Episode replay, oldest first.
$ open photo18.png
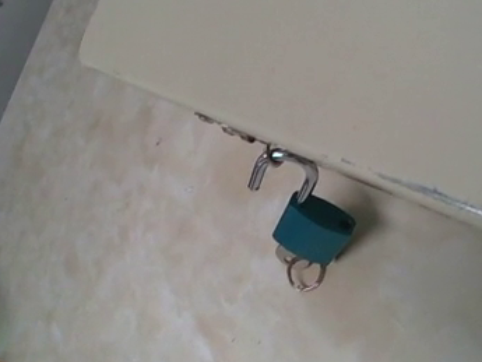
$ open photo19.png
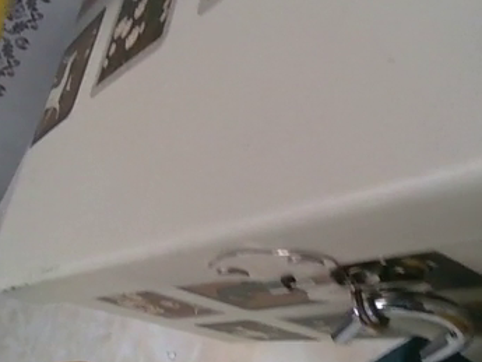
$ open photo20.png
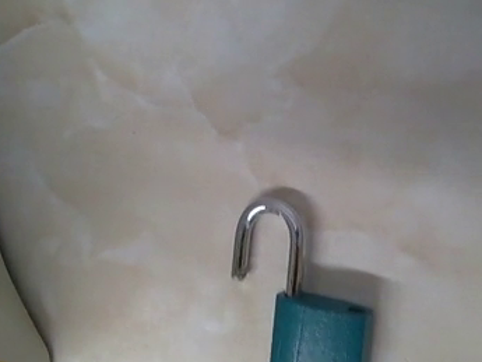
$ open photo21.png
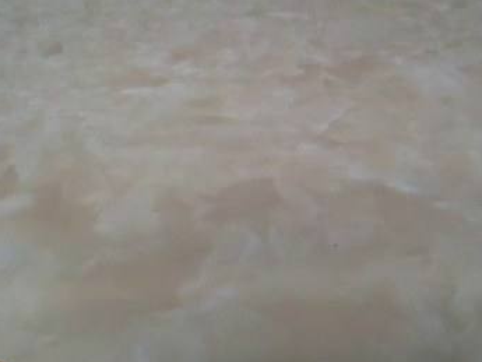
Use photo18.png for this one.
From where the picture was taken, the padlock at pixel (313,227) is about 18.6 cm away.
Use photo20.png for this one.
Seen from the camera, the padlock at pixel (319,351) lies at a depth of 13.3 cm.
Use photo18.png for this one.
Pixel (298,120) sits 11.7 cm from the camera.
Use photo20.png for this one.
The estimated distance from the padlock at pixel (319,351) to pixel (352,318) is 1.2 cm.
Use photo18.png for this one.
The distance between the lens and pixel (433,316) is 16.9 cm.
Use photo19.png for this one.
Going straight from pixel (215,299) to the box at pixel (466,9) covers 8.2 cm.
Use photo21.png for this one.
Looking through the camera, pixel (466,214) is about 23.4 cm away.
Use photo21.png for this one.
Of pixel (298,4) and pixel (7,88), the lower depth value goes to pixel (7,88).
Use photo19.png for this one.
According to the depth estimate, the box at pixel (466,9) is 5.5 cm from the camera.
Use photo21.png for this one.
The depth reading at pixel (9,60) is 33.9 cm.
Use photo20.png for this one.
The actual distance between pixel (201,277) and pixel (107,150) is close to 4.9 cm.
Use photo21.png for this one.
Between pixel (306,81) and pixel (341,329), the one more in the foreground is pixel (341,329).
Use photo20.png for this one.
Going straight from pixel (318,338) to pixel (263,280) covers 2.4 cm.
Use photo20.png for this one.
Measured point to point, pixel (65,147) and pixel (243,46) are 6.8 cm apart.
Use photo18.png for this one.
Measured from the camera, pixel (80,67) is 50.5 cm away.
